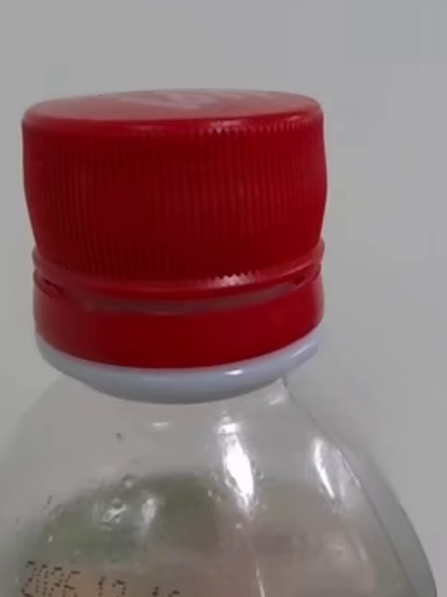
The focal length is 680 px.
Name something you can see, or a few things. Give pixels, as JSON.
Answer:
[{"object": "red cap", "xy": [174, 233]}]

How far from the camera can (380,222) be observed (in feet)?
0.974

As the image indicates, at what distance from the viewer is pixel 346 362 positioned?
0.987 ft

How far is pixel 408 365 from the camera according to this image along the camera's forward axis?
1.064 feet

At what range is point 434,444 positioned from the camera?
35.3cm

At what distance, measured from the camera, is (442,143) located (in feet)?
1.016

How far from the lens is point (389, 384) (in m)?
0.320

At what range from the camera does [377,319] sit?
30.6 centimetres

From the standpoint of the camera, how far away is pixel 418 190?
0.305 metres
